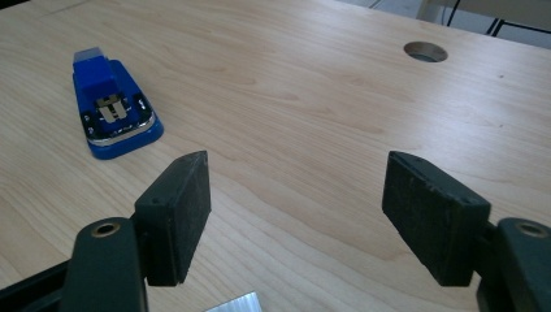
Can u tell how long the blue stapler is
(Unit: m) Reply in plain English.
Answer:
Maybe 0.088 m.
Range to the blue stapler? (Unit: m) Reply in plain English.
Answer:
0.224 m, roughly.
